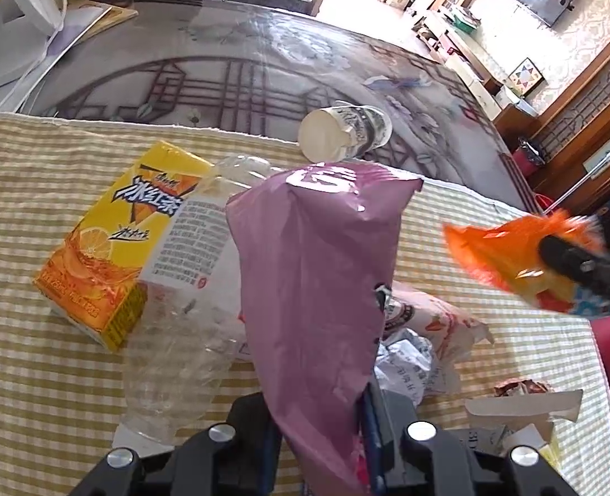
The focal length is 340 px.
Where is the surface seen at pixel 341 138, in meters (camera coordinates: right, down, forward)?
(0.030, -0.094, 0.284)

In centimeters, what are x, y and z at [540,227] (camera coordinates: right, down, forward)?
(13.7, -1.5, 16.7)

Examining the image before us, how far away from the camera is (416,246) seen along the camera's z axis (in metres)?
0.296

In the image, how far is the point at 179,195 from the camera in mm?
199

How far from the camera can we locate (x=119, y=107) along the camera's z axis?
27.5 centimetres

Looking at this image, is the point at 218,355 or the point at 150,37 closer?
the point at 218,355

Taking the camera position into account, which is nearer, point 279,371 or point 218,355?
point 279,371

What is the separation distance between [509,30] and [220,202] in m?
3.639

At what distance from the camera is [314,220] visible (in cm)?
9.2

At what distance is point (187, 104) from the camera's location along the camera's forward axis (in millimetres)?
303

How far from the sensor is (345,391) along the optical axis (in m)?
0.088

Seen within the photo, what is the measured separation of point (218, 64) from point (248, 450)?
400 mm

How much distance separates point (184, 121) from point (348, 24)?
308.7 centimetres

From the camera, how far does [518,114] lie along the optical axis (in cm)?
212.3

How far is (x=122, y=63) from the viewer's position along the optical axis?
0.314 meters

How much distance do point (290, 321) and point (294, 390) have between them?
0.019m

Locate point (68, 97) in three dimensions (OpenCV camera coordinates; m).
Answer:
(-0.240, -0.158, 0.264)

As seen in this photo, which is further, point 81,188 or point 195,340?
point 81,188

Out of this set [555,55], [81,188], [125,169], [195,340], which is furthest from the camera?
[555,55]

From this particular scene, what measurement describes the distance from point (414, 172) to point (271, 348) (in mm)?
321

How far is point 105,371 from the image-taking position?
165 mm

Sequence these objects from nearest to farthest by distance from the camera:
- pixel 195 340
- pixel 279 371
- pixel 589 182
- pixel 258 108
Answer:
1. pixel 279 371
2. pixel 195 340
3. pixel 258 108
4. pixel 589 182

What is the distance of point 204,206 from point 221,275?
3.9cm
